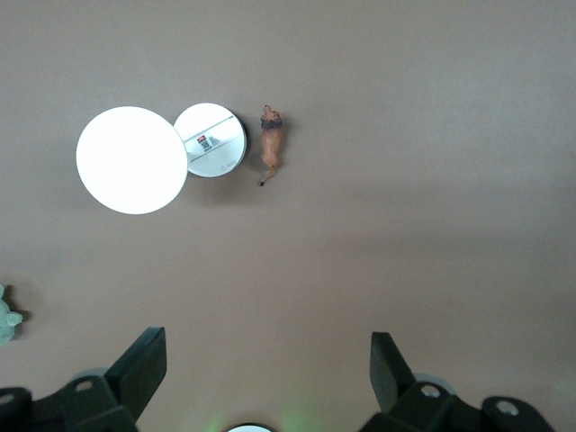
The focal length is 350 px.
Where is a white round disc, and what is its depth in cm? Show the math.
Location: (130, 152)
Edge pixels: (76, 160), (186, 160)
Apparent size = 186 − 76 = 110 px
Real size ≈ 11.8 cm
Depth = focal length × real size ÷ apparent size = 350 × 11.8 ÷ 110 = 37.5 cm
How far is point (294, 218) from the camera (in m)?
0.627
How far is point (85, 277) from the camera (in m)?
0.641
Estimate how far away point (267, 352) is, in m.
0.677
